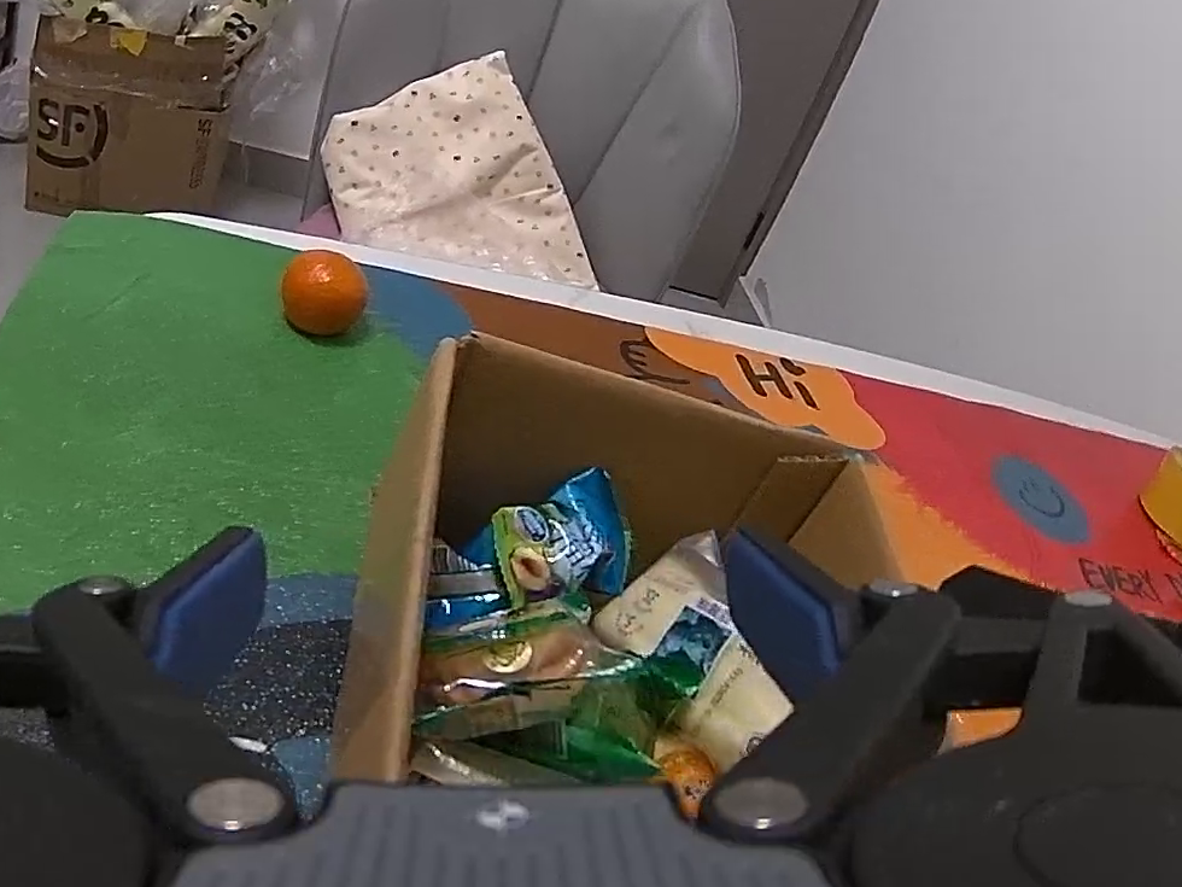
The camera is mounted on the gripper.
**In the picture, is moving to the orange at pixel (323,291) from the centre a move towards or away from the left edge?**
Towards

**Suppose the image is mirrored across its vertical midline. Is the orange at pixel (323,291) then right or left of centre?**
Right

